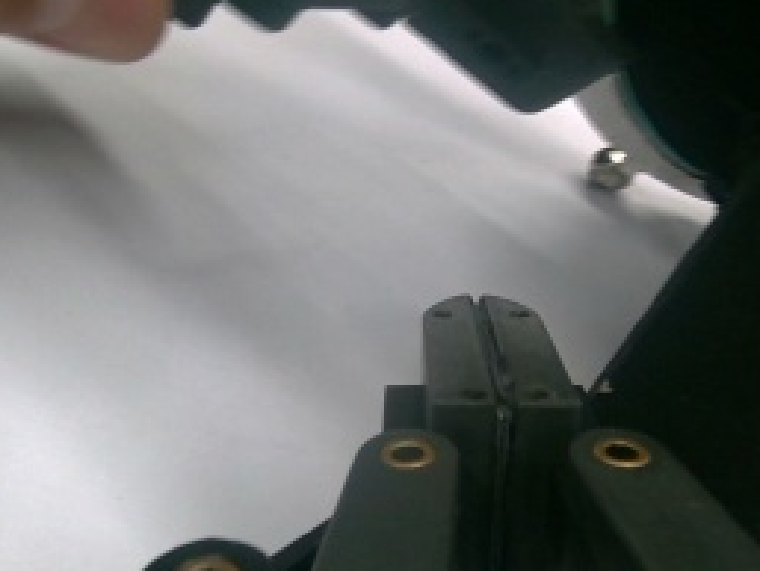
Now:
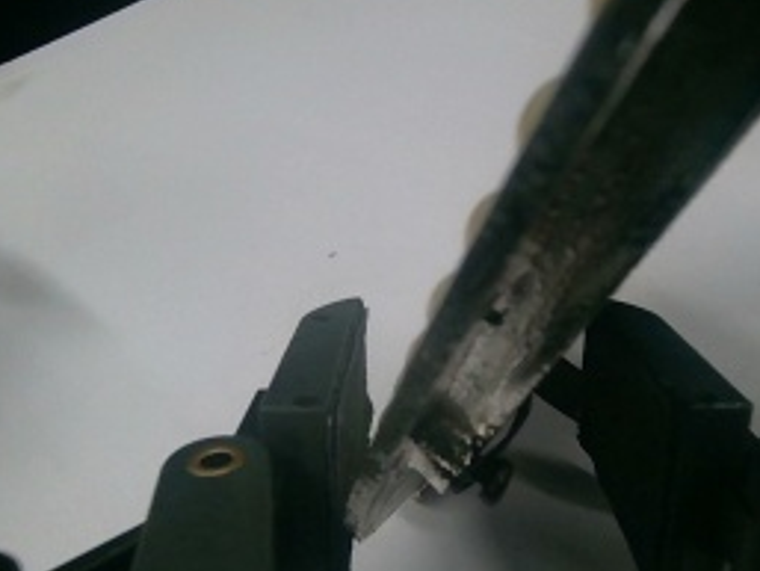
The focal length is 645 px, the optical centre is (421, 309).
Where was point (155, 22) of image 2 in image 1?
out of view
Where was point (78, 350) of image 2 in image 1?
[182, 123]
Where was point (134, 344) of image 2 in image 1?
[255, 130]
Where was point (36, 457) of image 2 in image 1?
[155, 232]
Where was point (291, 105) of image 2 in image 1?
out of view
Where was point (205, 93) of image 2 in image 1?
out of view
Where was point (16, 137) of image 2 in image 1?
out of view
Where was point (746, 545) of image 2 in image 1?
on the gripper
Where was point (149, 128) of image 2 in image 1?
out of view
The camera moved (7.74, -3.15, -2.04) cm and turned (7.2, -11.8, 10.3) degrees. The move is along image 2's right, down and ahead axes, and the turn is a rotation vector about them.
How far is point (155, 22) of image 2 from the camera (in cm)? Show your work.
Same point in image 1: out of view, so can't triangulate
Estimated depth ≈ 39.5 cm
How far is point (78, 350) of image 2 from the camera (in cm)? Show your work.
Same point in image 1: (182, 123)
Lens distortion: small
Corrected for the turn = (182, 123) rotated by (-7.2, 11.8, -10.3) degrees = (308, 246)
Parallax in x = 308 - 78 = 230 px
Pixels from centre = 308 - 421 = -113 px
Depth = (focal length × move right - pixels from centre × move ahead) / parallax = (645 × 7.74 - (-113) × (-2.04)) / 230 = (4992.3 - 230.52) / 230 = 4761.78 / 230 = 20.7 cm
